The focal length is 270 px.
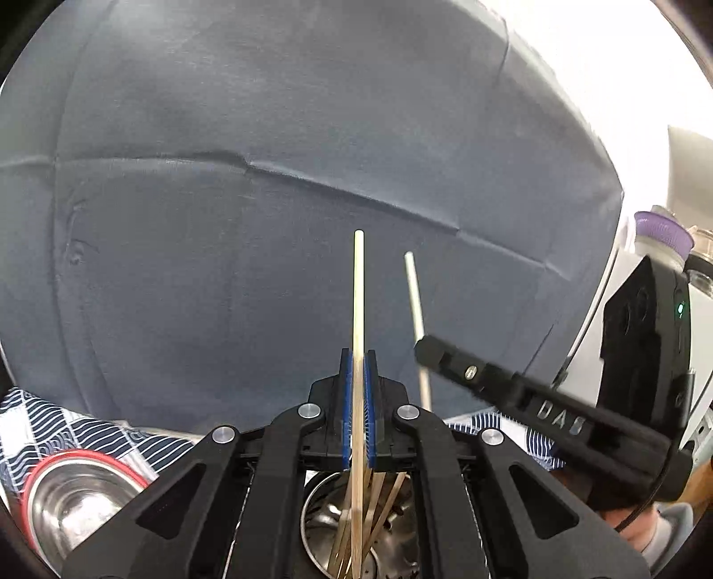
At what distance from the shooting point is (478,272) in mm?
303

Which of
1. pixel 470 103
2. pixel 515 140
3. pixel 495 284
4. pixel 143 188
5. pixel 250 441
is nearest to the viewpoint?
pixel 250 441

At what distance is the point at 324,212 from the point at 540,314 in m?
0.416

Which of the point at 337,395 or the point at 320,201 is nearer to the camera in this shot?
the point at 337,395

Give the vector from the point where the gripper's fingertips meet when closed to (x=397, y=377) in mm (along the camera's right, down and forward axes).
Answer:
(54, 76, 202)

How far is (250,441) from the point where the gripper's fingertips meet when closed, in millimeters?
69

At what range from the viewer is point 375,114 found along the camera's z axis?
0.194 metres

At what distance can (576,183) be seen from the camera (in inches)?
12.59

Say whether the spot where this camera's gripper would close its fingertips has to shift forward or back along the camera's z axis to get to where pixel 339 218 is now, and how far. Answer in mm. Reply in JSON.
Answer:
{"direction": "forward", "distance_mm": 91}

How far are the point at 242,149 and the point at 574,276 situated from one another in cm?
57.5

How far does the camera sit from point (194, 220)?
0.180m

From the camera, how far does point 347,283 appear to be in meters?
0.250

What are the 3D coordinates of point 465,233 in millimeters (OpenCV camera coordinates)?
(118, -60, 274)

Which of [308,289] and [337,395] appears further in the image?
[308,289]

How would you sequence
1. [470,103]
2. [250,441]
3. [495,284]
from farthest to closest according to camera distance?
[495,284] > [470,103] > [250,441]

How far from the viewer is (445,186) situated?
0.243 meters

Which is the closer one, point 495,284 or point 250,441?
point 250,441

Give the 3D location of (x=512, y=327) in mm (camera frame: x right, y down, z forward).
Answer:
(250, 59, 384)

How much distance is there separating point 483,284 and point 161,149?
0.362 metres

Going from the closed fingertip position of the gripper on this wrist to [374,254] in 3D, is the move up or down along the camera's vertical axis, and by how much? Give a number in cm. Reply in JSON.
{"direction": "up", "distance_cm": 6.6}

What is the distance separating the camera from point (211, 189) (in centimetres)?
17.6

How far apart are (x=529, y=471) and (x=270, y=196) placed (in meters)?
0.218

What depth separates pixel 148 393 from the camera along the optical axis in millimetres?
222

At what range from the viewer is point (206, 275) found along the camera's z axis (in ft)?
0.661

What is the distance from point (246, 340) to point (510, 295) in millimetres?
342

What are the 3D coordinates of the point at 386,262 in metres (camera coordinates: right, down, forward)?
(0.029, -0.025, 0.255)

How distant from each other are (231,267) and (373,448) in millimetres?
186
